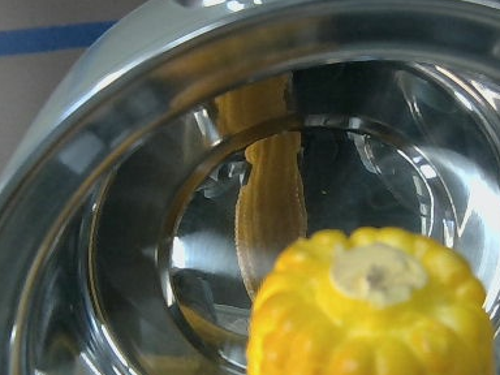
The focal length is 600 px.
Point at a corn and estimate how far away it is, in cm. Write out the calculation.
Pixel: (370, 341)
Opposite edges: (248, 373), (492, 373)
Apparent span = 492 − 248 = 244 px
Real span ≈ 4.5 cm
Depth = focal length × real span / apparent span = 600 × 4.5 / 244 = 11.1 cm
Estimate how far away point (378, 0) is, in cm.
14.8
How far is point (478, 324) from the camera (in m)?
0.109
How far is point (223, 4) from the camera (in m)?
0.155
